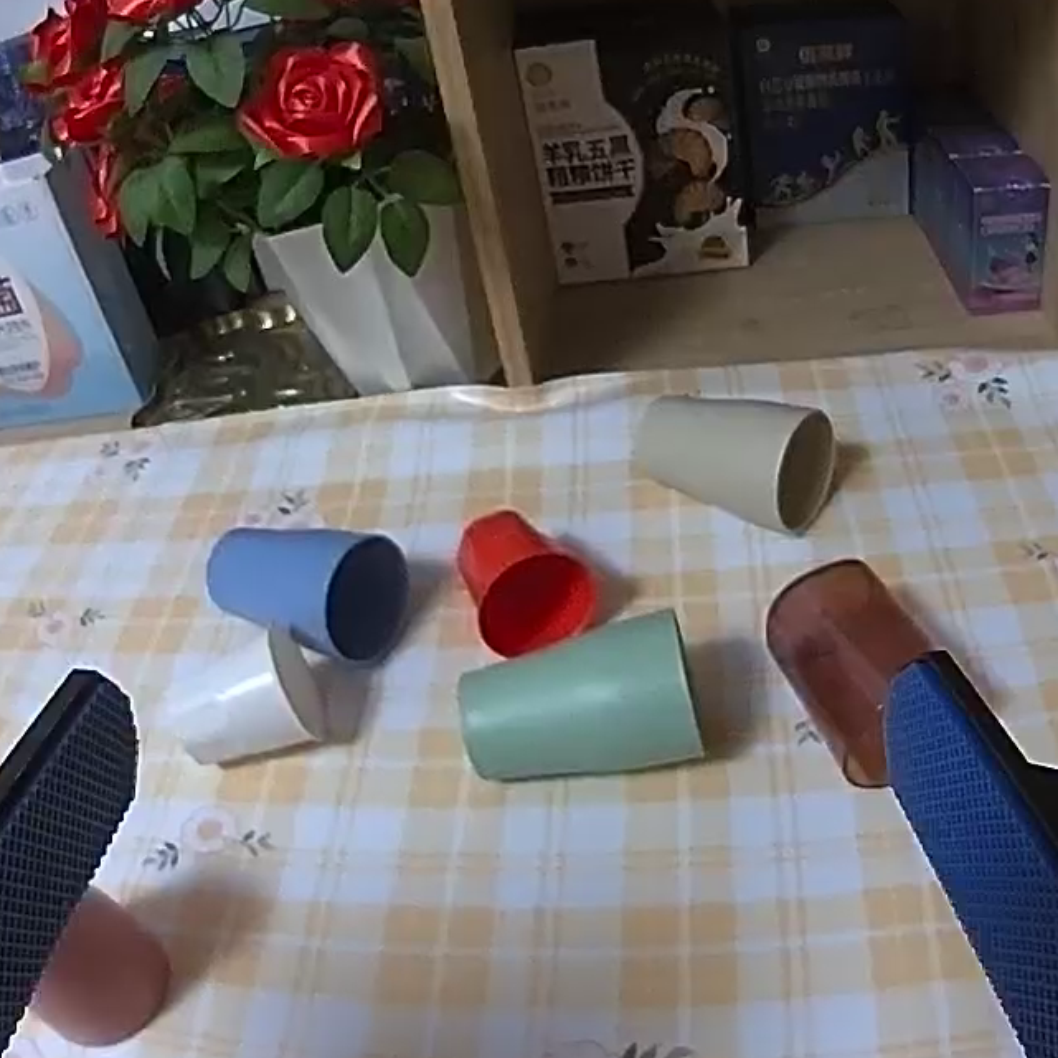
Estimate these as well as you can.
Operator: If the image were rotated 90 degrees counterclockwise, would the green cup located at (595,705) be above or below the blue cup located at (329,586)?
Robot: Above.
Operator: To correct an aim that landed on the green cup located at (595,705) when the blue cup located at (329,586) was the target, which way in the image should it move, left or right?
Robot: Left.
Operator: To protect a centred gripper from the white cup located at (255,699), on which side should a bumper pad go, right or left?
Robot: Left.
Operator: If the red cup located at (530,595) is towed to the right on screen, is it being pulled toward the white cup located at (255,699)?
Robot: No.
